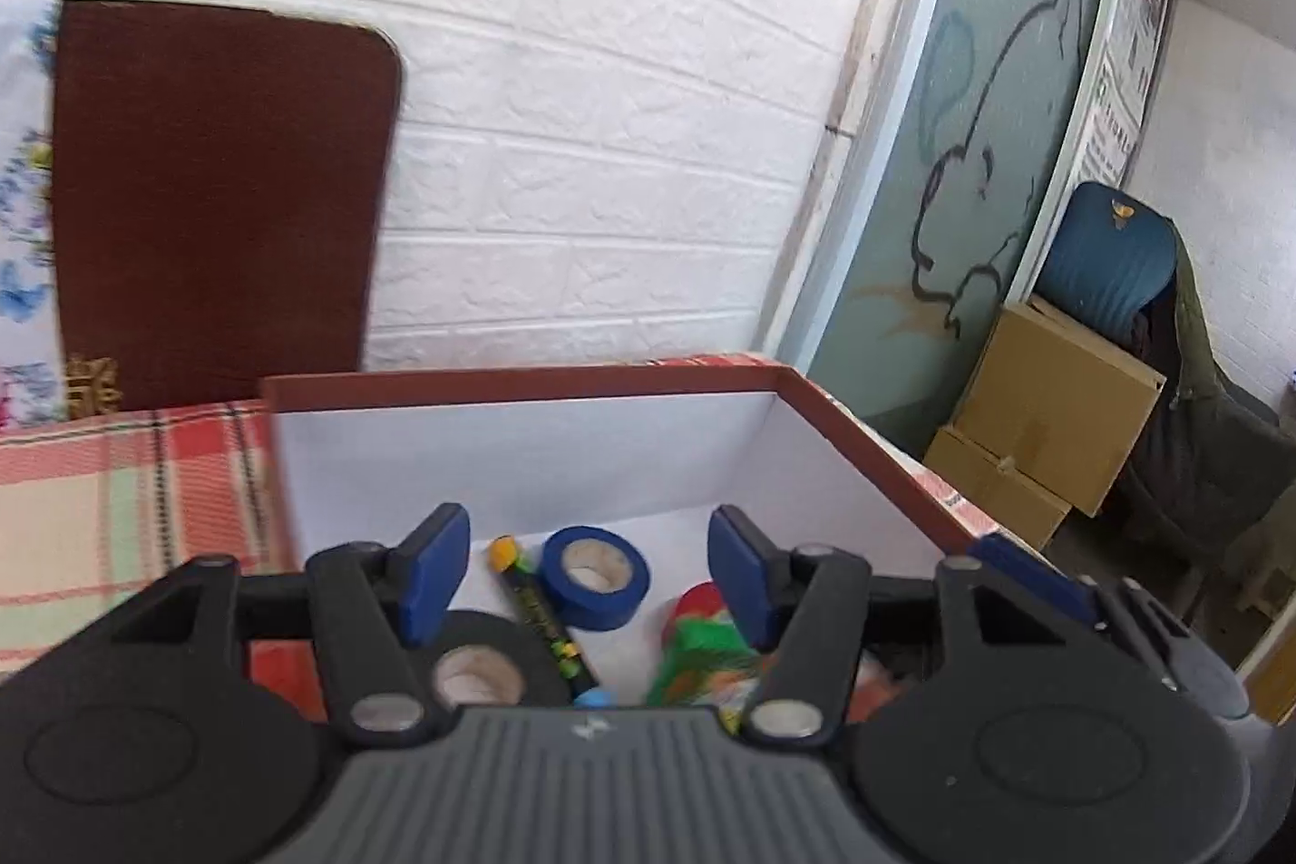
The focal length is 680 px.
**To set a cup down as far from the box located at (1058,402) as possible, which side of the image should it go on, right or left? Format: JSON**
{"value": "left"}

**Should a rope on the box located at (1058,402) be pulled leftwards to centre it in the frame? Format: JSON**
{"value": "yes"}

